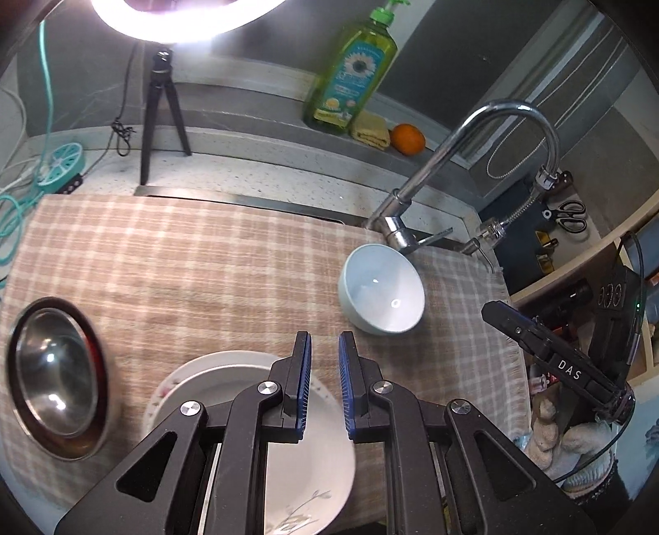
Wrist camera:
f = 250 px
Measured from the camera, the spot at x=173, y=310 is 22.9 cm away.
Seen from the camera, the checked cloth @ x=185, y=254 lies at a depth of 26.2 cm.
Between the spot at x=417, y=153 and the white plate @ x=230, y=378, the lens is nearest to the white plate @ x=230, y=378.
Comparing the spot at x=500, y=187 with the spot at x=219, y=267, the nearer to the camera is the spot at x=219, y=267.
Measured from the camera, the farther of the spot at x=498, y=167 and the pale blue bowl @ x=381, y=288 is the spot at x=498, y=167.
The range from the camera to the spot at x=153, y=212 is 26.7 cm.
